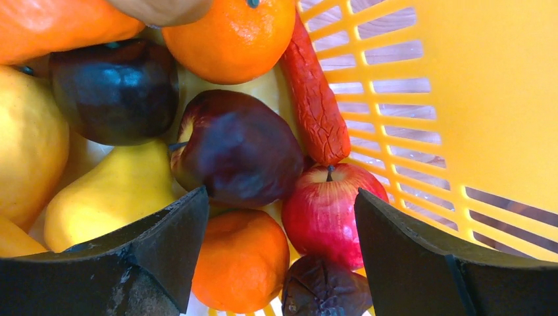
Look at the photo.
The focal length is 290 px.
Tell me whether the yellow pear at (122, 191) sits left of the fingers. Yes.
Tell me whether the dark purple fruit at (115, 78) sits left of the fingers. Yes.
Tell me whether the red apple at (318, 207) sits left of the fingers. No.
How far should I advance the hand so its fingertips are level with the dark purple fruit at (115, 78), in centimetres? 3.3 centimetres.
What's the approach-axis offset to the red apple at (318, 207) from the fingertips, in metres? 0.011 metres.
